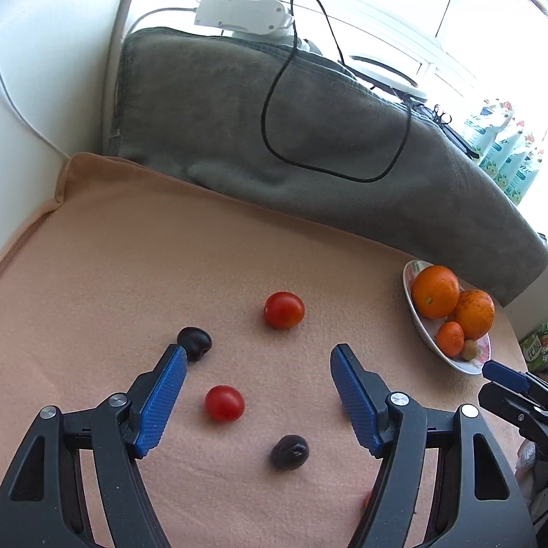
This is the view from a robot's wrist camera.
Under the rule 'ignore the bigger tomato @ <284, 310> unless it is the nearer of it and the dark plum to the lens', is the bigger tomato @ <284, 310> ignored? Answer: Yes.
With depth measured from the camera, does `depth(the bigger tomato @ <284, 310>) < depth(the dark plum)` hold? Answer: No.
